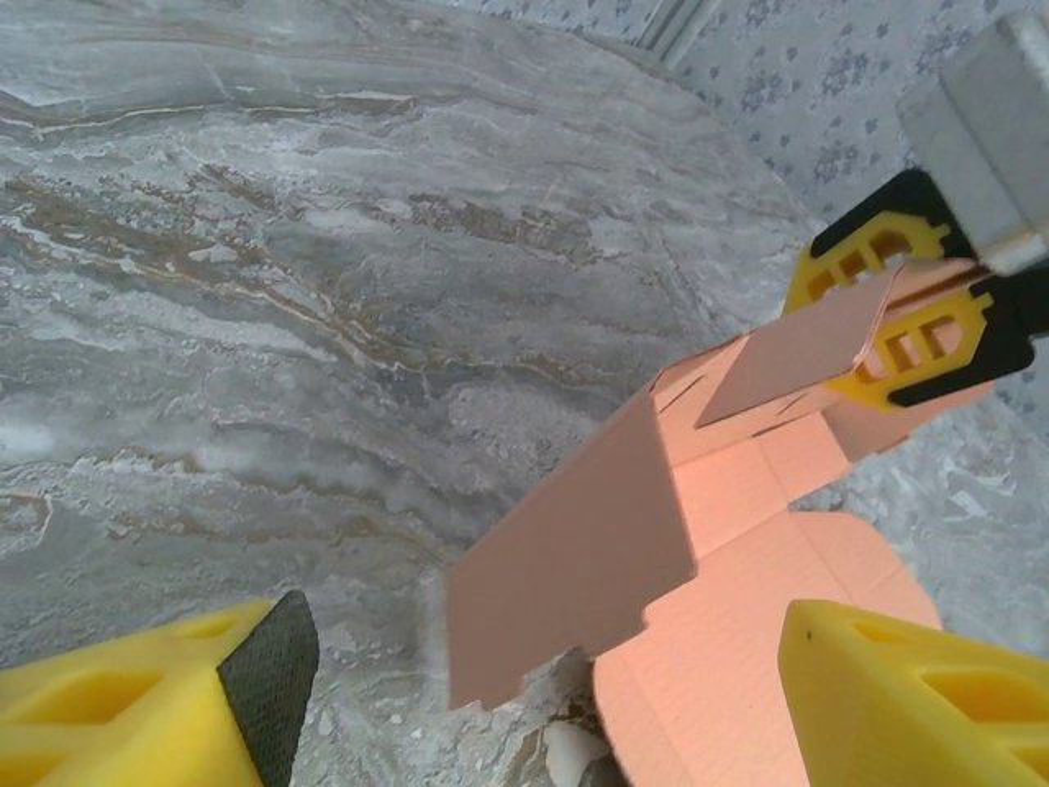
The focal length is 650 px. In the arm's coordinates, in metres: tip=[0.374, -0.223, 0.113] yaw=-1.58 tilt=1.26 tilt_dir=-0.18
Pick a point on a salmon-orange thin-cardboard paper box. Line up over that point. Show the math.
Salmon-orange thin-cardboard paper box: at (658, 556)
Going straight down, the gripper lands at: (350, 783)
Gap right in the image ≈ 0.022 m
Gap up in the image ≈ 0.019 m
Image right, in the arm's axes = (cos(yaw), sin(yaw)) = (cos(-1.58), sin(-1.58)) = (-0.009, -1.000)
Image up, in the arm's axes = (-sin(yaw), cos(yaw)) = (1.000, -0.009)
Move = gap right * image right + gap up * image up = 0.022 * (-0.009, -1.000) + 0.019 * (1.000, -0.009) = (0.019, -0.022) m
Target = tip + move = (0.374, -0.223) + (0.019, -0.022) = (0.393, -0.245) m
Distance to move = sqrt(0.019^2 + (-0.022)^2) = 0.029 m
Lined up before the move (within 0.02 m)? 0.029 >= 0.02, so no
